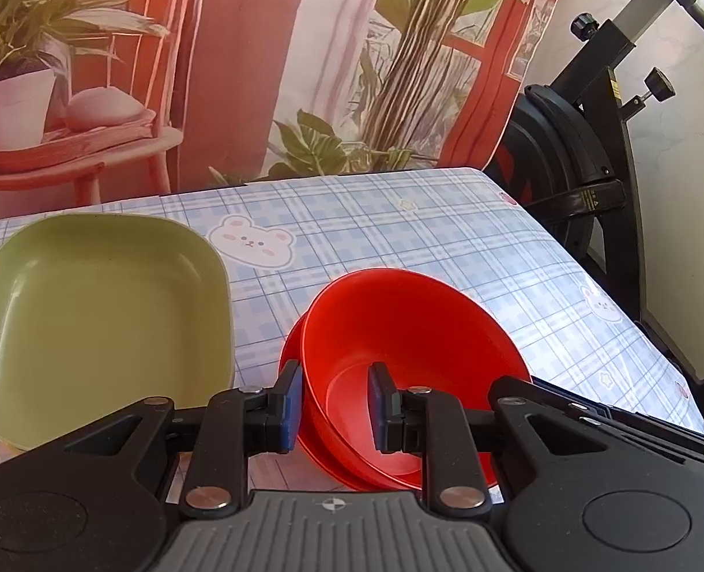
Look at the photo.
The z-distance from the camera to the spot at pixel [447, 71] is 21 inches.
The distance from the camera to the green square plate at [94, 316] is 9 inches.
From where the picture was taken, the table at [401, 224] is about 15 inches away.
